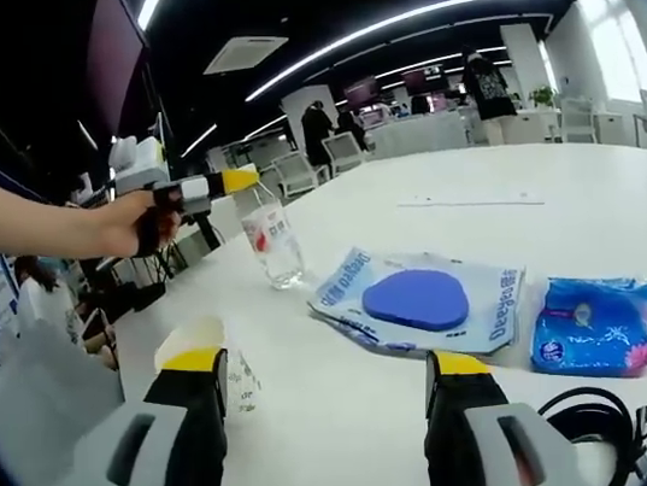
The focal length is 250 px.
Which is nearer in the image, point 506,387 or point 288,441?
point 506,387

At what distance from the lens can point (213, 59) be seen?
2.352 metres

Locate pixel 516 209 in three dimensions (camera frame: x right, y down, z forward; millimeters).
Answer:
(311, -54, 321)

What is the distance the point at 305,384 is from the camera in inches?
7.63

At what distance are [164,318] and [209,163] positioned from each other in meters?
5.173

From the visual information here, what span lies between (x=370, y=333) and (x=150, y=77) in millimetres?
862

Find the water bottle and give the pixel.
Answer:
[275,241]

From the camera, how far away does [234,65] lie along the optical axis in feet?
9.089

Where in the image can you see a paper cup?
(194,344)

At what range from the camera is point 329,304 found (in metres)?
0.272

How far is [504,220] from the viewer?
1.013ft

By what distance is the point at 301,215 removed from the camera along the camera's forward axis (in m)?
0.685

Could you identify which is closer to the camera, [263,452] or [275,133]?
[263,452]

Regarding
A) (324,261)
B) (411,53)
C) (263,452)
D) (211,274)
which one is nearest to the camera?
(263,452)

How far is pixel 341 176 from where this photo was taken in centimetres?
101.8

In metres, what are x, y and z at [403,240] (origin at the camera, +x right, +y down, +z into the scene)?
(0.119, -0.004, 0.369)

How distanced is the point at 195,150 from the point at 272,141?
5.511 ft

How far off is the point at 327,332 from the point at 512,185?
0.462m

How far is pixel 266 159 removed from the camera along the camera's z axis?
5.115 metres
